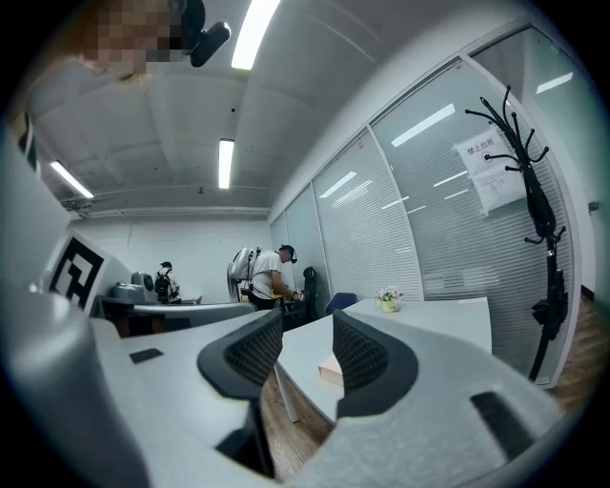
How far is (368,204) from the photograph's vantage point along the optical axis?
1252mm

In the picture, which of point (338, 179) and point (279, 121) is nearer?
point (338, 179)

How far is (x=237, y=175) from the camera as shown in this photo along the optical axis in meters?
3.309

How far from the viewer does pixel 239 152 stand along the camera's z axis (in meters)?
2.650

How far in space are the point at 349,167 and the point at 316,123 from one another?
108.6cm

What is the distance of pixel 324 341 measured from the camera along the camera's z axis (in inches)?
25.93

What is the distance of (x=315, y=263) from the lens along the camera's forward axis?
2.034m

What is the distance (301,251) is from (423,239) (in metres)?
1.784

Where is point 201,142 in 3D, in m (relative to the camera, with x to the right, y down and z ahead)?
(-2.073, -1.917, 2.136)

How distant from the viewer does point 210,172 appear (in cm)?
295.2

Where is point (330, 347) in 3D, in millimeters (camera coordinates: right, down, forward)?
(116, 525, 594)

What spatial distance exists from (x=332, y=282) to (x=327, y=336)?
105.9 centimetres

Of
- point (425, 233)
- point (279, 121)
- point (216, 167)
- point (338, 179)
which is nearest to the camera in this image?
point (425, 233)

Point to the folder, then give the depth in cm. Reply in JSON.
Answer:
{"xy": [329, 371], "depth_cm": 34.5}

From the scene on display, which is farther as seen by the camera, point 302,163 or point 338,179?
point 302,163

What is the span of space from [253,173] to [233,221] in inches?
54.69

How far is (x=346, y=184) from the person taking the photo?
1.473 m

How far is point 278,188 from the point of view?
10.503ft
